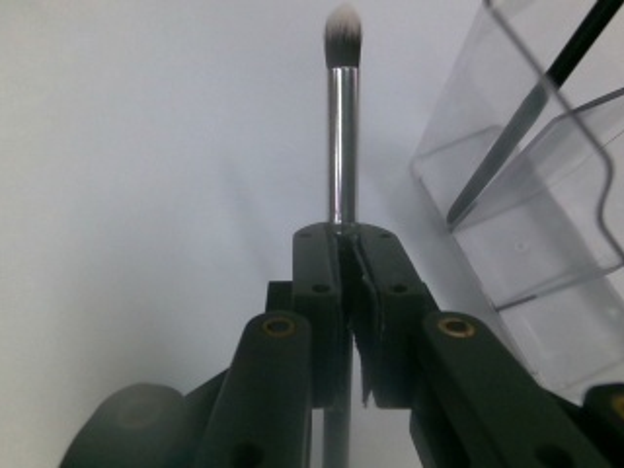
- How far would I have to move to get from the makeup brush near (340,117) to the point at (65,108) in a straight line?
A) 13 inches
B) 8 inches
C) 5 inches
D) 3 inches
- B
- Estimate the camera's range to the makeup brush near (340,117).
A) 3 inches
B) 2 inches
- A
- Judging from the image, how far is the point at (158,73) from the point at (422,215)?
A) 6 inches
B) 4 inches
- A
- Along the viewing direction, how far away is the point at (158,73)?
A) 4 inches
B) 9 inches
C) 19 inches
- B
- Between the point at (143,256) and the point at (346,223), how far is it?
A) 6 inches
B) 9 inches
- A
- depth from camera for the point at (346,223)
A) 2 inches
B) 3 inches
- B
